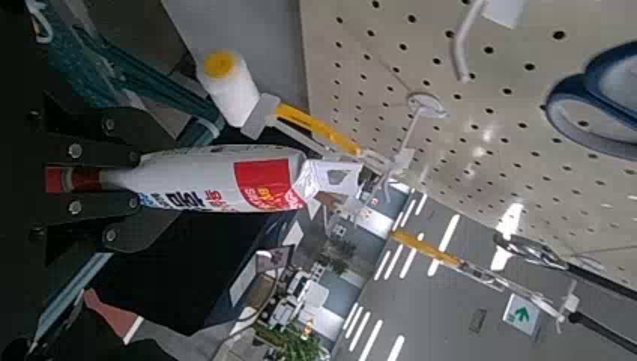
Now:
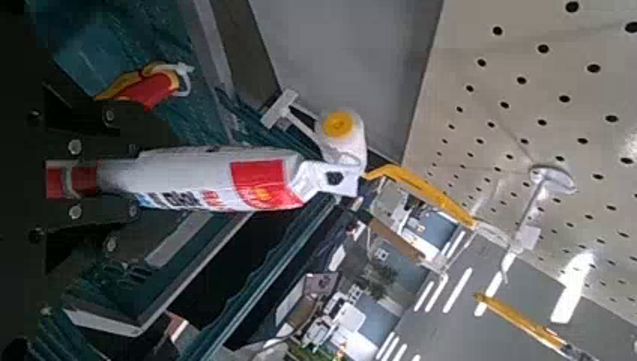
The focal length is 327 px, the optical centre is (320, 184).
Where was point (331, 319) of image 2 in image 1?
[296, 298]
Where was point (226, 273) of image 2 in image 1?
[173, 260]
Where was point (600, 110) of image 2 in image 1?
[440, 26]
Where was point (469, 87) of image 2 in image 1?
[339, 19]
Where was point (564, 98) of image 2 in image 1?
[411, 18]
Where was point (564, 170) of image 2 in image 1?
[432, 95]
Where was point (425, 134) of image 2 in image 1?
[320, 78]
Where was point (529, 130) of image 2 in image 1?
[396, 57]
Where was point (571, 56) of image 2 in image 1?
out of view
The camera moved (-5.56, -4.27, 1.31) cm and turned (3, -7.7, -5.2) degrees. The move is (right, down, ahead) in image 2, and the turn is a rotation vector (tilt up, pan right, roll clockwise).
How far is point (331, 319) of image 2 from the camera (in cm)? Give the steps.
Match in image 1: (296, 298)
Lens distortion: small
Corrected for the turn = (296, 298) rotated by (-3, 7.7, 5.2) degrees = (329, 316)
Shift in y = 316 - 319 = -3 px, too small to triangulate
Depth by eye ~ 691.9 cm
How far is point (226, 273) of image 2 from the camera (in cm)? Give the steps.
Match in image 1: (173, 260)
Lens distortion: small
Corrected for the turn = (173, 260) rotated by (-3, 7.7, 5.2) degrees = (215, 263)
Shift in x = 215 - 226 = -11 px
Pixels from centre = 215 - 320 = -105 px
Depth = (focal length * move right - pixels from centre * move ahead) / shift = (327 * (-5.56) - (-105) * 1.31) / (-11) = (-1818.12 - (-137.55)) / (-11) = -1680.57 / (-11) = 152.8 cm
